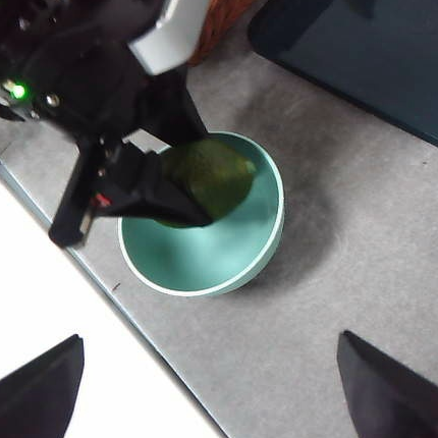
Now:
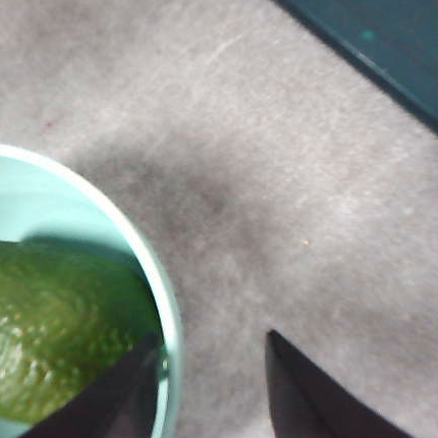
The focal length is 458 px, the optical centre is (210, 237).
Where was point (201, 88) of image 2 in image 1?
[285, 124]
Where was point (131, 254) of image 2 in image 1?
[256, 188]
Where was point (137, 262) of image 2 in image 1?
[258, 192]
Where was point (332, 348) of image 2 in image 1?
[356, 224]
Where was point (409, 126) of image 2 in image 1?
[383, 125]
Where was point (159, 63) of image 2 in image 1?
[265, 117]
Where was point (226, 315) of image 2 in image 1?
[302, 217]
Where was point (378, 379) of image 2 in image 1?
[379, 234]
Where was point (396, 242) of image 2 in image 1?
[382, 173]
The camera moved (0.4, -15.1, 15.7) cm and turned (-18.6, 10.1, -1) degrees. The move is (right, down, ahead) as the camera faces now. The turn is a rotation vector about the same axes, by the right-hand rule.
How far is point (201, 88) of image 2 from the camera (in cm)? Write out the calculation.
Match in image 1: (285, 124)
Lens distortion: small
Corrected for the turn = (285, 124) rotated by (18.6, -10.1, 1) degrees = (212, -50)
Disparity in y = -50 − 88 = -138 px
Pixels from centre = -50 − 237 = -287 px
Depth = (focal length × move down − pixels from centre × move ahead) ÷ disparity = (458 × (-15.1) − (-287) × 15.7) ÷ (-138) = (-6915.8 − (-4505.9)) ÷ (-138) = -2409.9 ÷ (-138) = 17.5 cm
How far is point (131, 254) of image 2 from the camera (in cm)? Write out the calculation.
Match in image 1: (256, 188)
Lens distortion: small
Corrected for the turn = (256, 188) rotated by (18.6, -10.1, 1) degrees = (177, 26)
Disparity in y = 26 − 254 = -228 px
Pixels from centre = 26 − 237 = -211 px
Depth = (focal length × move down − pixels from centre × move ahead) ÷ disparity = (458 × (-15.1) − (-211) × 15.7) ÷ (-228) = (-6915.8 − (-3312.7)) ÷ (-228) = -3603.1 ÷ (-228) = 15.8 cm
